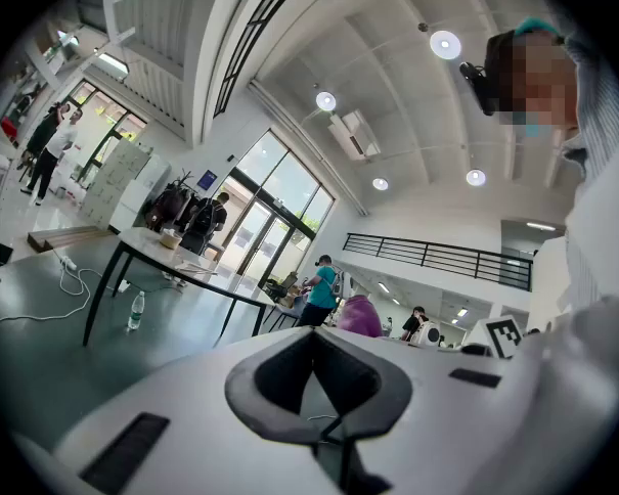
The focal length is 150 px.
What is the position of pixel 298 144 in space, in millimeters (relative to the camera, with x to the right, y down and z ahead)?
(-376, -3423, 4611)

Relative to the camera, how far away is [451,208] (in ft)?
13.098

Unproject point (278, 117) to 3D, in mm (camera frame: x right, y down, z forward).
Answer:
(-917, -3909, 3807)

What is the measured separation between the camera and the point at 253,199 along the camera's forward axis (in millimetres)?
4412

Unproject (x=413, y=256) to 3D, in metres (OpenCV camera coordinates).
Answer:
(3.303, 0.262, 4.349)

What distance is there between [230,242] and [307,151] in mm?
3896

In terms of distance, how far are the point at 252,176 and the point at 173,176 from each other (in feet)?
7.035

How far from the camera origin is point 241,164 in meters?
3.987

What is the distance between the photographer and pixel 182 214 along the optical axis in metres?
2.830

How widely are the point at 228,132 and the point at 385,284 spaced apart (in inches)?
299.65

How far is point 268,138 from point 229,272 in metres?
4.766

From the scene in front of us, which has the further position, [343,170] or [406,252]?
[343,170]

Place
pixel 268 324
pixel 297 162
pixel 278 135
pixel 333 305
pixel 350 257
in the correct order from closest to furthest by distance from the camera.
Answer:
pixel 333 305 → pixel 268 324 → pixel 278 135 → pixel 297 162 → pixel 350 257

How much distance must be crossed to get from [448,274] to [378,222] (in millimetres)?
3216

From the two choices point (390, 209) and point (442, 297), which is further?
point (390, 209)

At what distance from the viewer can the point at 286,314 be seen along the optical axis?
8.355 ft

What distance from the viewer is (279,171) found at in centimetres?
477.9

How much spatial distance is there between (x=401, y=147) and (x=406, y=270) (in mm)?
4088

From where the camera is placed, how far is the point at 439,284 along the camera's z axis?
11.426ft

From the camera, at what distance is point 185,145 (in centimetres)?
276.7

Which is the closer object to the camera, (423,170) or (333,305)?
(333,305)

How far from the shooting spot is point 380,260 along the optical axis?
505.6 centimetres

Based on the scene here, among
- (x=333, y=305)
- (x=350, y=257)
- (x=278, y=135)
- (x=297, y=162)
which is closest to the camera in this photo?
(x=333, y=305)
